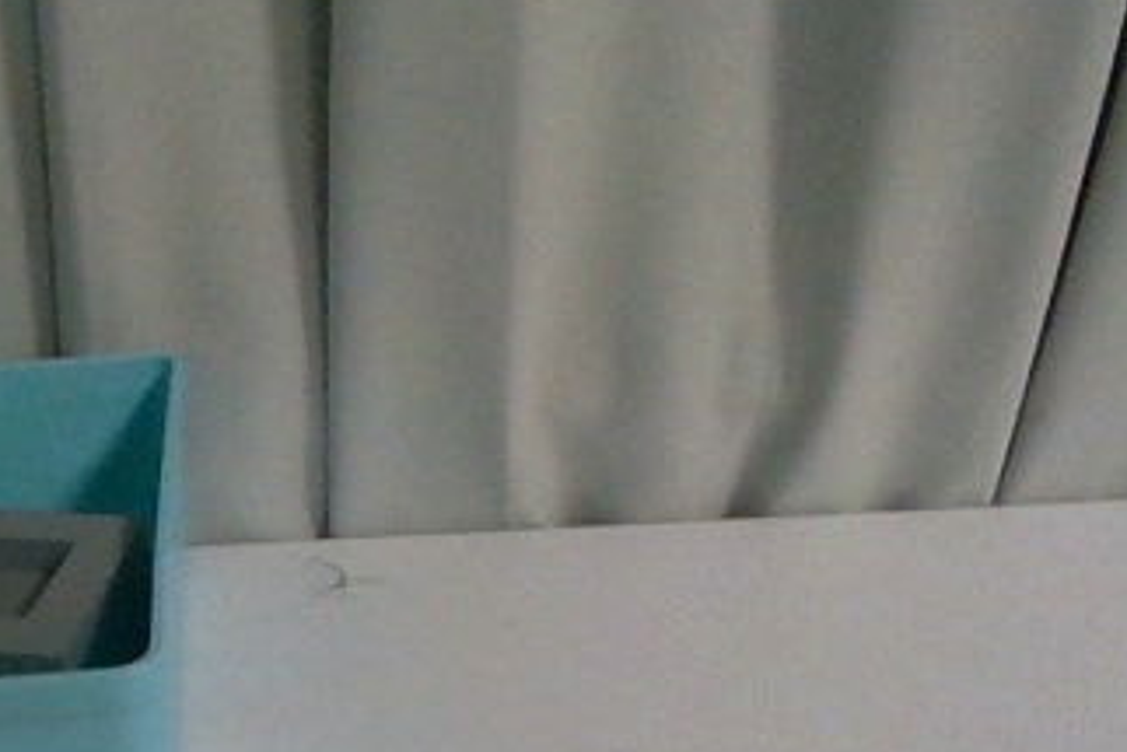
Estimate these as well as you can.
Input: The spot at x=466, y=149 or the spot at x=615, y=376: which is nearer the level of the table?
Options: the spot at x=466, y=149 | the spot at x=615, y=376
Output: the spot at x=615, y=376
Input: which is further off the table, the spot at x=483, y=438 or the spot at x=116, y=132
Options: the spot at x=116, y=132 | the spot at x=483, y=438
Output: the spot at x=116, y=132
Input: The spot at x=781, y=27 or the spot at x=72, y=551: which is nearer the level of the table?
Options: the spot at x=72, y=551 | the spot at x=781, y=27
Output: the spot at x=72, y=551
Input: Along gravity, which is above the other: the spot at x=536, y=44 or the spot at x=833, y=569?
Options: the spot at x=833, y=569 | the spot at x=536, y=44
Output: the spot at x=536, y=44
